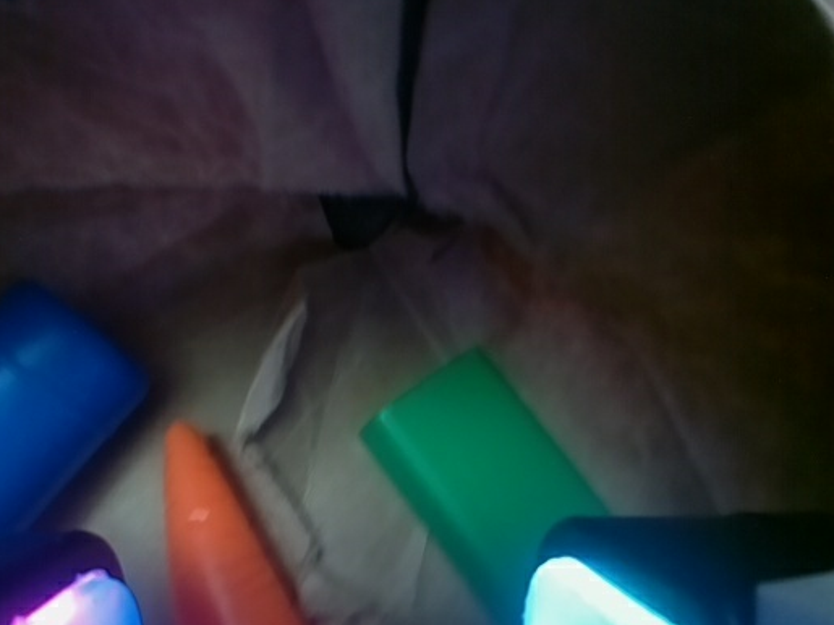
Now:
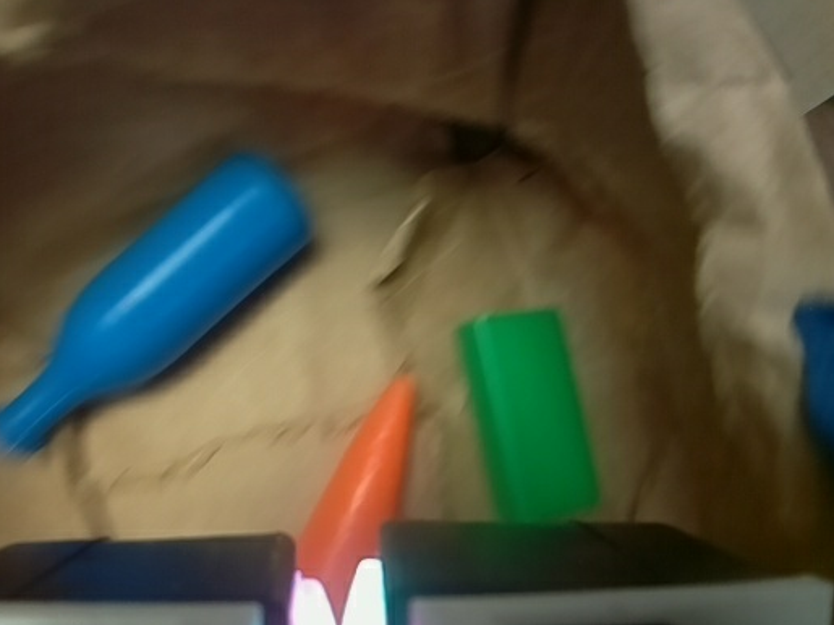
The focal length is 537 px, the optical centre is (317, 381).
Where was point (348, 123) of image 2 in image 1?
[190, 223]
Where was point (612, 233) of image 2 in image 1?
[569, 309]
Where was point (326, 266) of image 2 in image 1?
[184, 416]
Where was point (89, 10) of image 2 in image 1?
out of view
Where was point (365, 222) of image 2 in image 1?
[231, 348]
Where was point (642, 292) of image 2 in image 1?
[628, 382]
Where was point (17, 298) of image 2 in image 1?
out of view
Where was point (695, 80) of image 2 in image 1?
moved
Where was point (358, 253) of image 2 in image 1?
[228, 391]
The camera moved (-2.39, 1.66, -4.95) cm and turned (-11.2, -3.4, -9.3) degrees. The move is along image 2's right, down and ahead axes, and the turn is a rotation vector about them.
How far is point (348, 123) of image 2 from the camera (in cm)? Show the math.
Same point in image 1: (190, 223)
Lens distortion: small
With the camera's turn undone = (190, 223) rotated by (11.2, 3.4, 9.3) degrees = (252, 85)
Disparity in x = 252 - 348 = -96 px
Pixels from centre = 252 - 317 = -65 px
Depth = (focal length · move right - pixels from centre · move ahead) / disparity = (537 · (-2.39) - (-65) · (-4.95)) / (-96) = (-1283.43 - 321.75) / (-96) = -1605.18 / (-96) = 16.7 cm
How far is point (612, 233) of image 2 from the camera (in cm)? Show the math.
Same point in image 1: (569, 309)
Lens distortion: too large to triangulate
Depth by eye ≈ 15.3 cm
